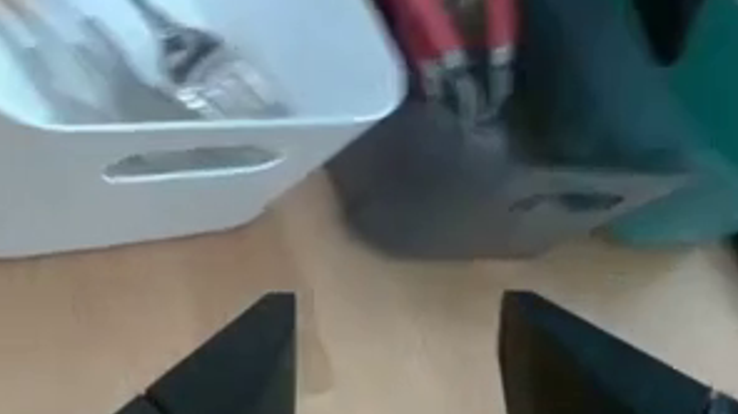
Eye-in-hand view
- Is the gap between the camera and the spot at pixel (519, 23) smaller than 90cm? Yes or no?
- Yes.
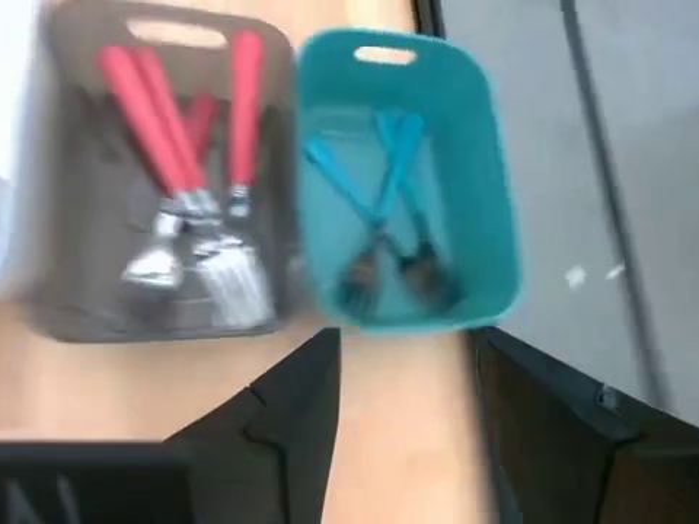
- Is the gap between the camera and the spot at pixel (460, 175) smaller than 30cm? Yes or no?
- No.
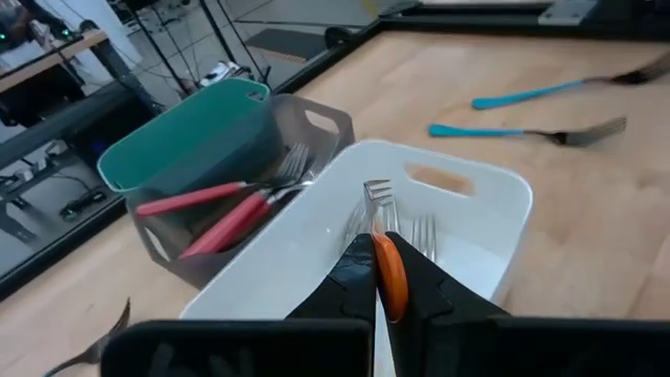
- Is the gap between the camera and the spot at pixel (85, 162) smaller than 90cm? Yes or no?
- No.
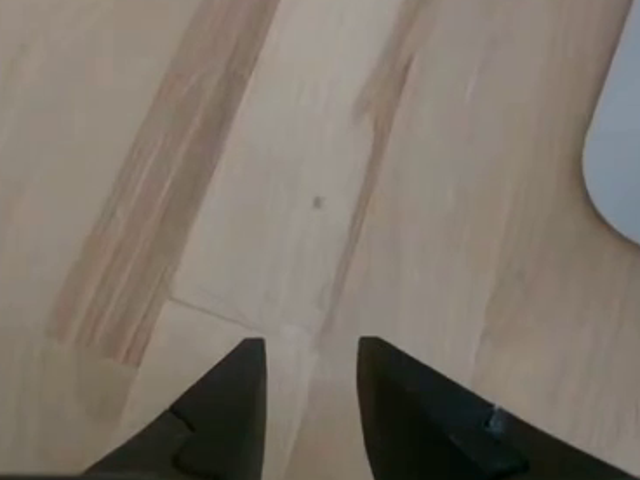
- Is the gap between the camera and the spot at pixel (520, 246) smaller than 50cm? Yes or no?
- Yes.
